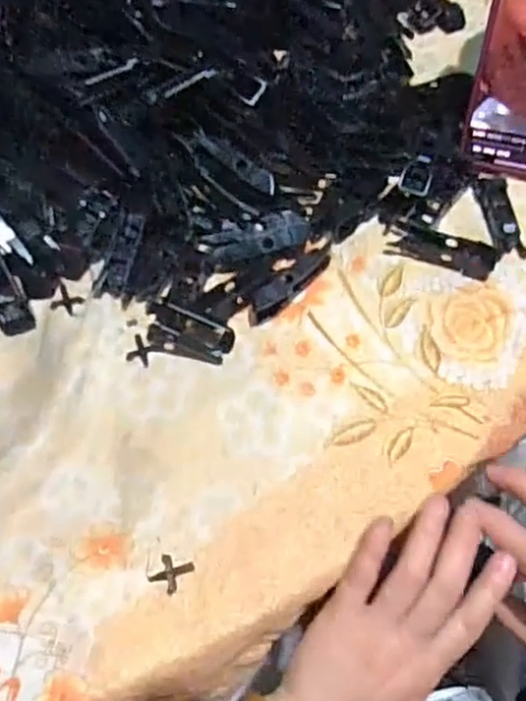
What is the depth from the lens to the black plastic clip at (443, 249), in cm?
41.8
